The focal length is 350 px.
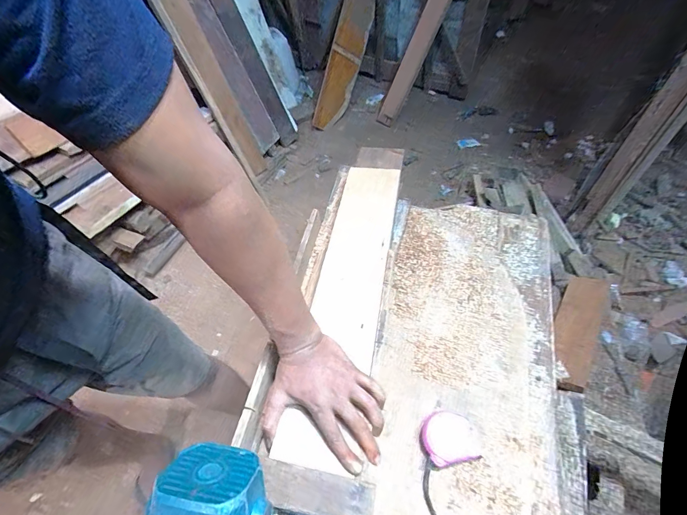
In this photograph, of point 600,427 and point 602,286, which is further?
point 602,286

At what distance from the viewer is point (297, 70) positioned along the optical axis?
255.3cm

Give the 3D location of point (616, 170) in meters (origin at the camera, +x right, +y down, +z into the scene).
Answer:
(0.916, -0.291, 1.175)

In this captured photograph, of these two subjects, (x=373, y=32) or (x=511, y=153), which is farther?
(x=373, y=32)

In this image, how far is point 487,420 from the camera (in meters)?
0.526

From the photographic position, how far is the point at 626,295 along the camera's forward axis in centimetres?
138.3

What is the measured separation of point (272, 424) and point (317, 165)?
160.6cm

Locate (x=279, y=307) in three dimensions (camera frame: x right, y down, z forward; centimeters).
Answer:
(-7.2, 5.6, 39.7)

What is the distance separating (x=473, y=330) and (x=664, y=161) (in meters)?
2.190

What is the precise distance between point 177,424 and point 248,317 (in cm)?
41.9

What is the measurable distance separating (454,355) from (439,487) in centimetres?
19.5

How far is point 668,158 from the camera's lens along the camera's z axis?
196.4cm

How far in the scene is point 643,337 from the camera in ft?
3.802

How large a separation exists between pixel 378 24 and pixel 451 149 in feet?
3.185

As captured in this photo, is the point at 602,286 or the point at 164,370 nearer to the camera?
the point at 164,370

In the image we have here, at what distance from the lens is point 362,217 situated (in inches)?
26.50

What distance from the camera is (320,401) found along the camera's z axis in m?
0.424

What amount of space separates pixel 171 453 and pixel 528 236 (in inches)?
43.53

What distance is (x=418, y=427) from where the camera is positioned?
52.6cm

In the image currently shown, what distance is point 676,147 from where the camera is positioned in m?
1.901

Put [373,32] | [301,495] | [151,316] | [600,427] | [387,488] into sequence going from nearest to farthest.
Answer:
1. [301,495]
2. [387,488]
3. [151,316]
4. [600,427]
5. [373,32]

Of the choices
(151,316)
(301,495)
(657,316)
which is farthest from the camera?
(657,316)

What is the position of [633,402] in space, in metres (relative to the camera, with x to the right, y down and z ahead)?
(0.709, 0.356, 0.857)
